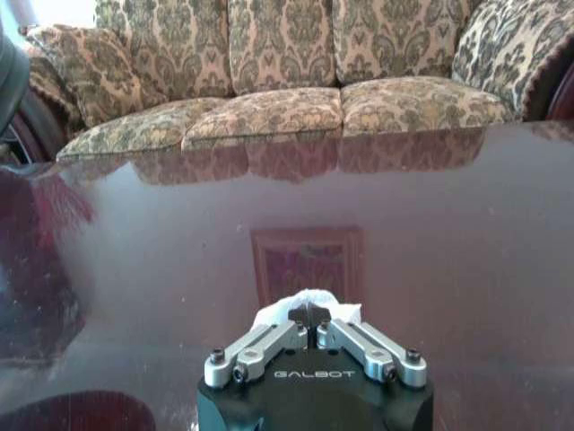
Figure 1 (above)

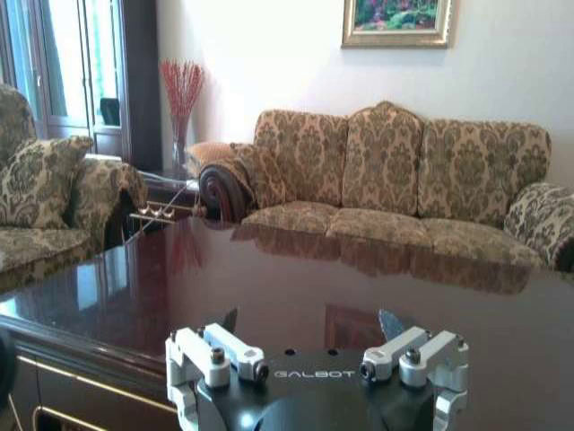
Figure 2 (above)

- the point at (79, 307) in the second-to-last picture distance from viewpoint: 294 millimetres
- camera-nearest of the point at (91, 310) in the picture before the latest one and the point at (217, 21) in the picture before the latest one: the point at (91, 310) in the picture before the latest one
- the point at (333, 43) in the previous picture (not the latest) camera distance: 1404 millimetres
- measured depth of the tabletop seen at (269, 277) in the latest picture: 893 millimetres
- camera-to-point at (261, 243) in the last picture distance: 1173 millimetres
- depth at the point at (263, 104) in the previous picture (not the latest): 1097 millimetres
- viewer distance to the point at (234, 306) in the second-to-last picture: 268 millimetres
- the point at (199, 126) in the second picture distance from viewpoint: 2855 millimetres
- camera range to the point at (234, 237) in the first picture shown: 363 millimetres
